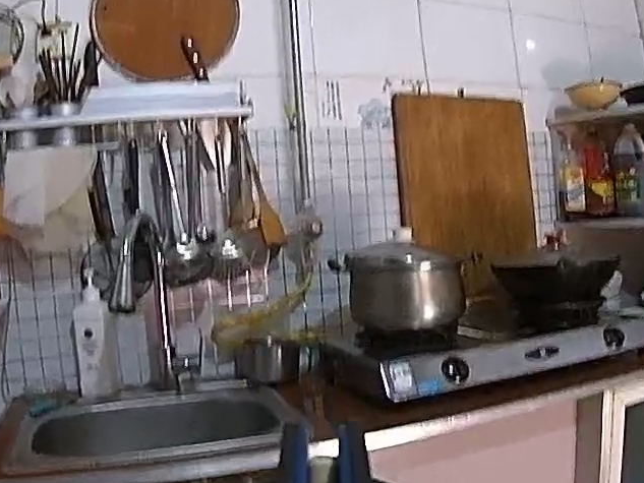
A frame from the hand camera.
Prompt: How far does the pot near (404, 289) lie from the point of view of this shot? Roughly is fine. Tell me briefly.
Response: In this image, the depth of the pot near (404, 289) is roughly 123 cm.

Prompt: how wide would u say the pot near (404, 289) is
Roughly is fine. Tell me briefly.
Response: For the pot near (404, 289), the width is 23 cm.

